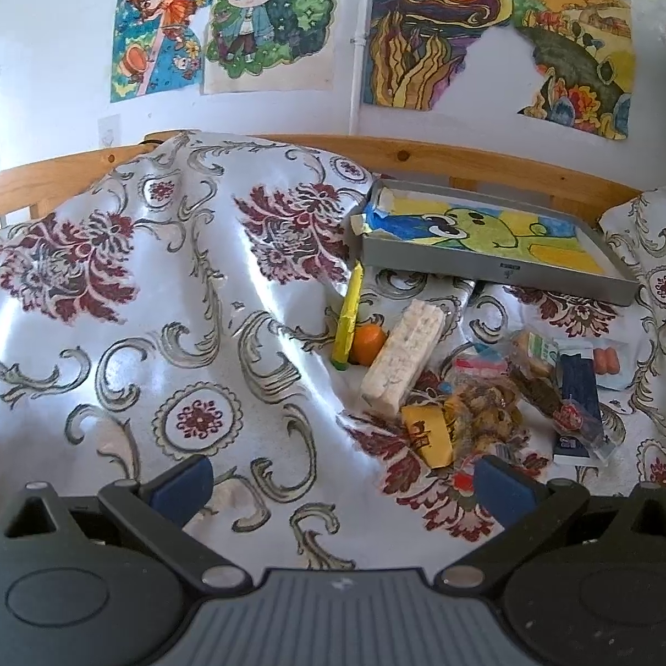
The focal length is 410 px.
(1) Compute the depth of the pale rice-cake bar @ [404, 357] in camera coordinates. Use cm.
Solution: ~33.7 cm
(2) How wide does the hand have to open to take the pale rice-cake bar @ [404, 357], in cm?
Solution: ~3.9 cm
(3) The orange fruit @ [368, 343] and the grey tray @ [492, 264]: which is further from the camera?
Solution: The grey tray
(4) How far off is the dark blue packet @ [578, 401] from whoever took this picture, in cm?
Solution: ~31.2 cm
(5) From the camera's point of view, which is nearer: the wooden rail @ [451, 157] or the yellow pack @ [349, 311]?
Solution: The yellow pack
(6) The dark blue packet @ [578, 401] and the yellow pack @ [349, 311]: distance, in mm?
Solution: ~217 mm
